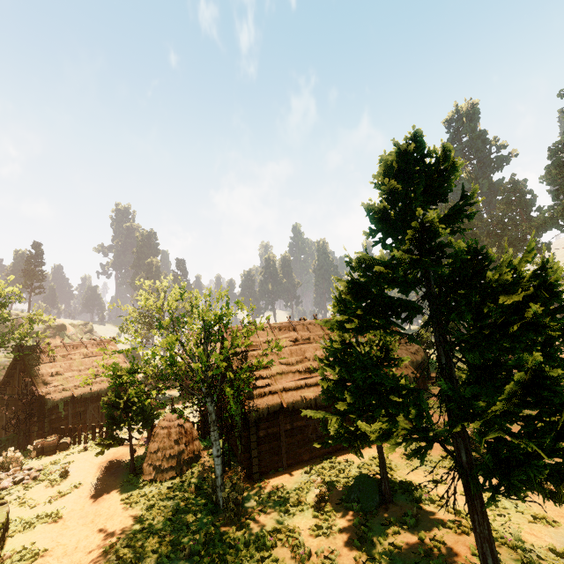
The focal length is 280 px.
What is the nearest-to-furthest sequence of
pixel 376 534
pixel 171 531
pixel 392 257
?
pixel 392 257, pixel 376 534, pixel 171 531

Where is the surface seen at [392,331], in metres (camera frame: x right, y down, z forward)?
(2.66, 1.20, 6.78)

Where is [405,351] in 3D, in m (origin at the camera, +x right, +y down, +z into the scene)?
(11.16, 6.24, 25.42)

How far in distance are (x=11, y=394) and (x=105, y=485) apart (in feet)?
55.9

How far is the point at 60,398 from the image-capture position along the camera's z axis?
2306 centimetres

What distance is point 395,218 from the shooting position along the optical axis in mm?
6539

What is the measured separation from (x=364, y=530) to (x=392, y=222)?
35.1 feet

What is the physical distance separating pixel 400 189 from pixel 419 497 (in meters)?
12.0

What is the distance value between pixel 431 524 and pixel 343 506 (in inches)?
132

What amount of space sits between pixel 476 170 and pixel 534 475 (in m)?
90.0

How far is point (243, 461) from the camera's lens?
579 inches

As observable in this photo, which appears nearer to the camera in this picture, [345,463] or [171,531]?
[171,531]

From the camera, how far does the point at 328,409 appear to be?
1695cm

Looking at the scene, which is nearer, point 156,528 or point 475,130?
point 156,528

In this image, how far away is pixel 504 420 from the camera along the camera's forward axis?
17.9ft

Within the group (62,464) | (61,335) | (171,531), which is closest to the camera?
(171,531)

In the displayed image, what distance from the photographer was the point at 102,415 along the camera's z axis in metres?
26.1

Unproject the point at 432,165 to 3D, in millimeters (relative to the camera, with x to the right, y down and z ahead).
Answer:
(3519, -2735, 6605)

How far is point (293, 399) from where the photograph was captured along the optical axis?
51.9ft

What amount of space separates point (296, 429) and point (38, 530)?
12419 mm

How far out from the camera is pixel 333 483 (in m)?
13.1

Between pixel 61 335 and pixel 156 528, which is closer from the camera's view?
pixel 156 528

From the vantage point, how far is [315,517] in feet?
37.0
